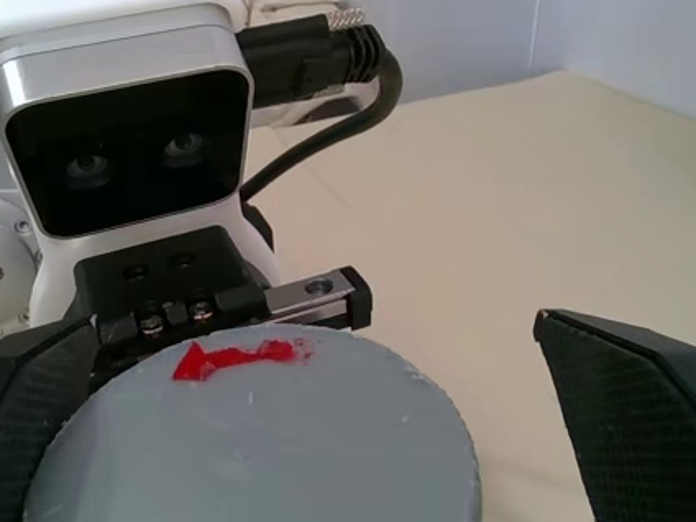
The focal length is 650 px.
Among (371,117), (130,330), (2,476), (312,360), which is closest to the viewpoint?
(2,476)

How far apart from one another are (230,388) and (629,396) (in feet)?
0.157

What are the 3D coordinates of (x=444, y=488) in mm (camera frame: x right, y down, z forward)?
(10, 23, 67)

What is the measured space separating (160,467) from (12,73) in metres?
0.067

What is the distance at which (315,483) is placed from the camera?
67 mm

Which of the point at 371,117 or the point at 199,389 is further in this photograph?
the point at 371,117

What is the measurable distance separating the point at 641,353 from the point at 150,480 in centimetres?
5.9

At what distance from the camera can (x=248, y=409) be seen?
76 mm

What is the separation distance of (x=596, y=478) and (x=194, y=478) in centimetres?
5.4

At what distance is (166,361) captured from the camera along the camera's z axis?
84 millimetres

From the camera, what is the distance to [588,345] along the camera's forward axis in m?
0.091

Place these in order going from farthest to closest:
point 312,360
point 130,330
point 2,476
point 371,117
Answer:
point 371,117
point 130,330
point 312,360
point 2,476

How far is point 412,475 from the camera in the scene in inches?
2.67

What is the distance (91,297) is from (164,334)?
0.019m

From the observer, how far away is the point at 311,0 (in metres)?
1.224

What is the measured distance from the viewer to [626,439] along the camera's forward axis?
0.082 m

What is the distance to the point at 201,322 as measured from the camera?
12.8 centimetres

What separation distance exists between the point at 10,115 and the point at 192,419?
59 mm

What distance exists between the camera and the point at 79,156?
11.1 cm

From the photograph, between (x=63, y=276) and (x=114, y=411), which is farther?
(x=63, y=276)

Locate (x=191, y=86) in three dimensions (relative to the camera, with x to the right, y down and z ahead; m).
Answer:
(-0.027, -0.030, 0.109)

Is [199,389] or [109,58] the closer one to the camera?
[199,389]

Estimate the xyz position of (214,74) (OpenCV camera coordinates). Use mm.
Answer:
(-23, -32, 109)
